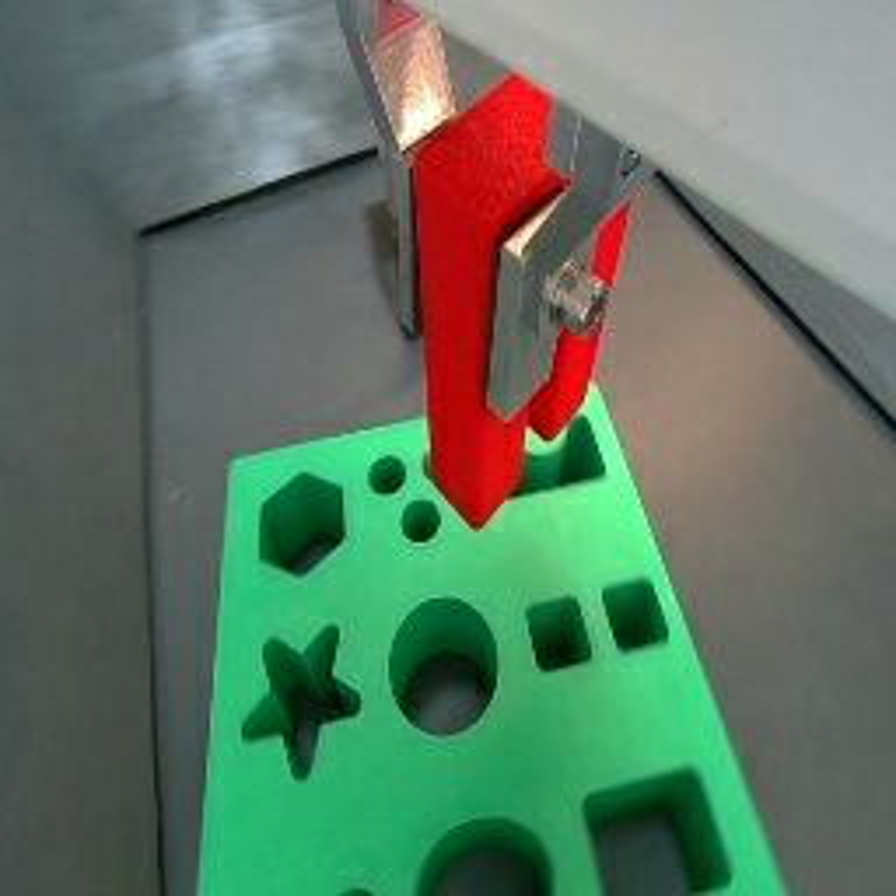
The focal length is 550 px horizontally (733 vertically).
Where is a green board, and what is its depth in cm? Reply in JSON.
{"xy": [348, 572], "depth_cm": 29.0}
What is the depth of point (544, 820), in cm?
22.6
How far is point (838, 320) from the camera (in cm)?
40.4
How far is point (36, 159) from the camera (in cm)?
47.9
